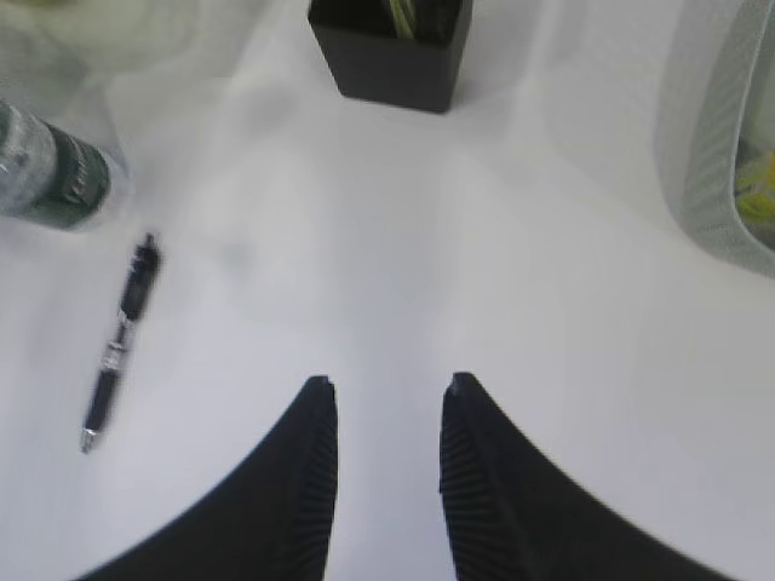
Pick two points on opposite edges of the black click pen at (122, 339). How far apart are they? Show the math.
True size ≈ 14.5 cm
Opposite edges: (88, 452), (153, 237)
Apparent size = √((153 - 88)² + (452 - 237)²) = 225 px
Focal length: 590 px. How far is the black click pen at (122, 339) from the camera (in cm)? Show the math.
Depth = focal length · true size / apparent size = 590 · 14.5 / 225 = 38.0 cm
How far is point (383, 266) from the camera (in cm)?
38.3
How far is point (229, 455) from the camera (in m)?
0.379
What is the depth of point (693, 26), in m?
0.381
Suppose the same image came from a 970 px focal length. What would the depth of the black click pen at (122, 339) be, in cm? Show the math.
Depth = focal length · true size / apparent size = 970 · 14.5 / 225 = 62.5 cm
